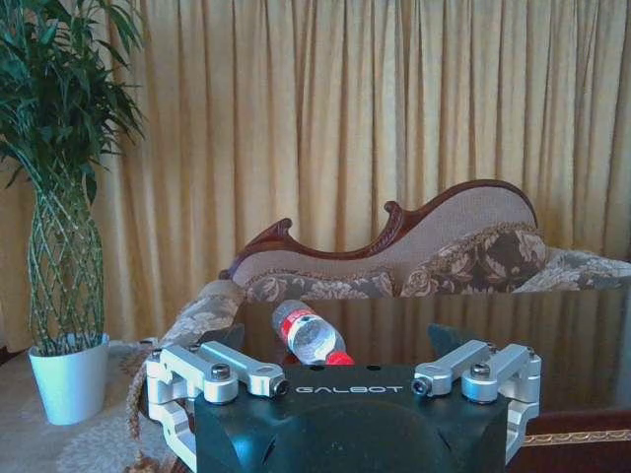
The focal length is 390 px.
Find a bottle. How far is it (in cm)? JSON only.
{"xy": [311, 338], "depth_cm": 53.7}
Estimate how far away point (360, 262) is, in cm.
200.0
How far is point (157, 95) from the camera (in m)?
2.349
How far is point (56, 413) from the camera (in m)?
1.769
